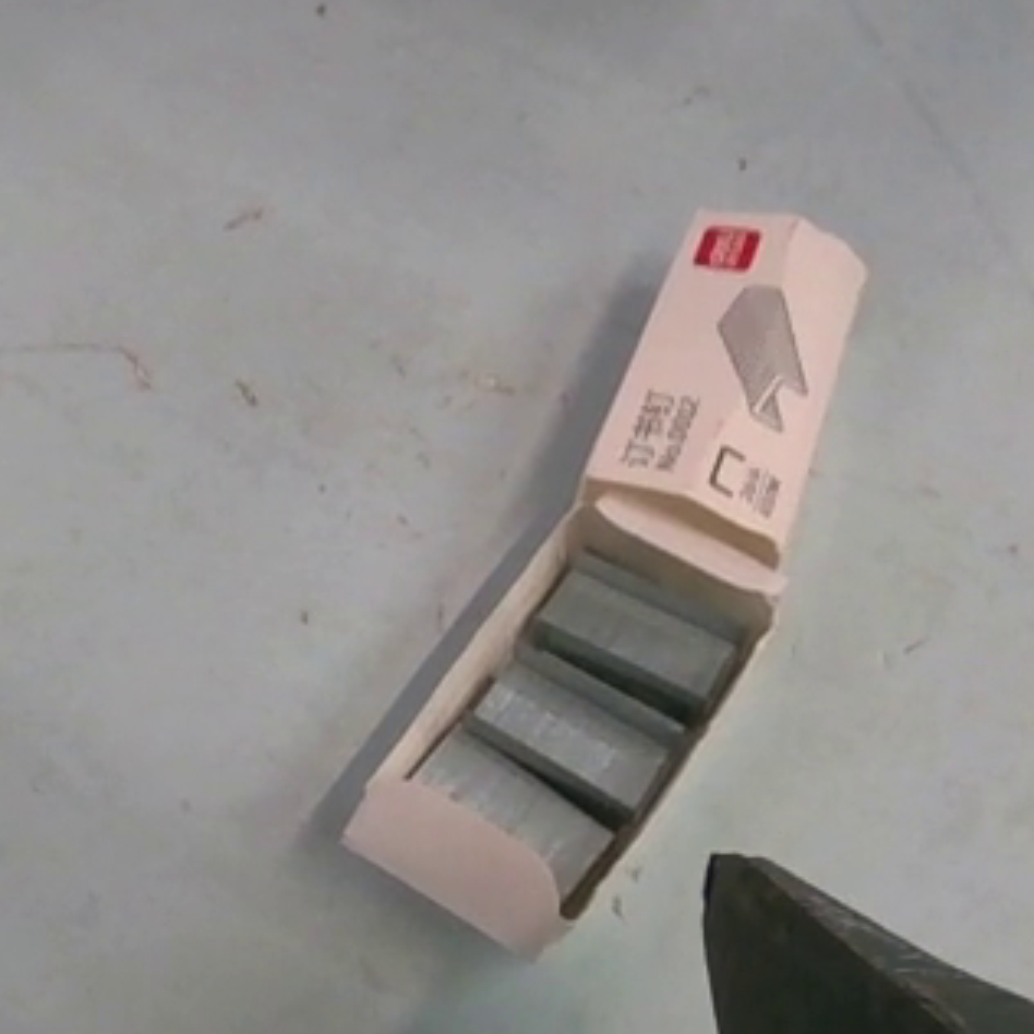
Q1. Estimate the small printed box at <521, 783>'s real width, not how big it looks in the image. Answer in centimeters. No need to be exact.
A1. Roughly 3 centimeters.

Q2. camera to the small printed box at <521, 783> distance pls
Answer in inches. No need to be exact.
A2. 7 inches.

